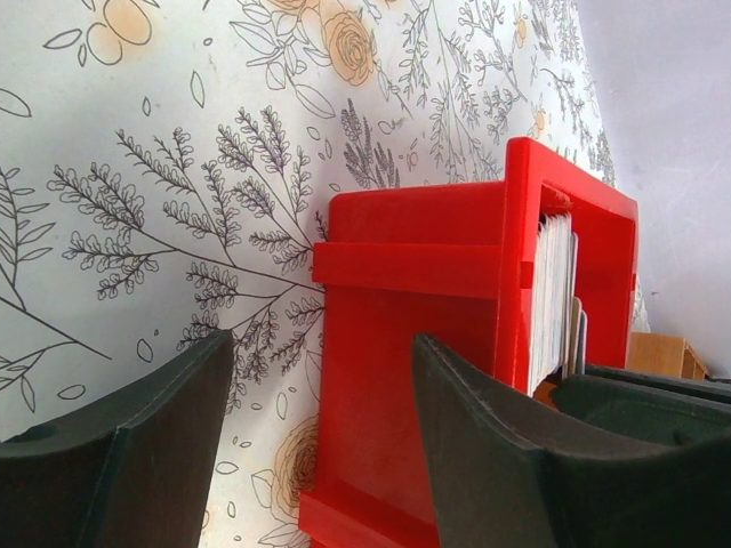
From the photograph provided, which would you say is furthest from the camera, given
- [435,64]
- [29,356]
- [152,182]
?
[435,64]

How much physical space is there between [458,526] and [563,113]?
12.93 inches

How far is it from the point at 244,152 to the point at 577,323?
0.124m

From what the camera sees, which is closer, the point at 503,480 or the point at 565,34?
the point at 503,480

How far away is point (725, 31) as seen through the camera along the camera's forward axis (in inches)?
14.17

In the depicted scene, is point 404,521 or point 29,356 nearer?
point 29,356

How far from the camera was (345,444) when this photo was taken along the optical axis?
175 mm

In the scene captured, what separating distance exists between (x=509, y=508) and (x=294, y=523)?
12.8cm

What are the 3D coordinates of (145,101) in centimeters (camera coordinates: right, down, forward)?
(-5.9, -4.7, 12.8)

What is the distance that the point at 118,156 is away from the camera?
123mm

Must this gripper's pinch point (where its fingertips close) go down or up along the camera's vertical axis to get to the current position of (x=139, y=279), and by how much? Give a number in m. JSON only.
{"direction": "up", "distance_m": 0.019}

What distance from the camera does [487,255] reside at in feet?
0.438

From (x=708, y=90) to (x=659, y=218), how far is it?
0.496 feet

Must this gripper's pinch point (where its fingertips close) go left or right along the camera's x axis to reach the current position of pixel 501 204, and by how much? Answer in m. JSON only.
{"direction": "right", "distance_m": 0.050}

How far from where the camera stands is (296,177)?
171 mm

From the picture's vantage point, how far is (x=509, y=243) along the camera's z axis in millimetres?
129

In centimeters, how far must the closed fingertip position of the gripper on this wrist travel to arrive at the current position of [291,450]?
5.3

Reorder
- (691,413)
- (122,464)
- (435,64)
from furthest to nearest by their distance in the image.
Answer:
(435,64), (691,413), (122,464)

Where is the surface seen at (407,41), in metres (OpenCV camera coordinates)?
(0.018, -0.101, 0.214)

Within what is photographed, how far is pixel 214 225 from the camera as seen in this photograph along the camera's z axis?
146 millimetres

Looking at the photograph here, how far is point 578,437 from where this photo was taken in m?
0.074

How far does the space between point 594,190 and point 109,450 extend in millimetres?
165

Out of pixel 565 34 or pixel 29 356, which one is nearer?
pixel 29 356

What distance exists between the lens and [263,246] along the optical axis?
0.161 metres

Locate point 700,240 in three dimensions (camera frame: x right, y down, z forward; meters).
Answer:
(0.336, -0.034, 0.515)

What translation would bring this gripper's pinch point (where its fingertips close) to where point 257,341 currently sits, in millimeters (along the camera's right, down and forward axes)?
(-23, 2, 13)

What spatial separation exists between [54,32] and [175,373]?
0.280 feet
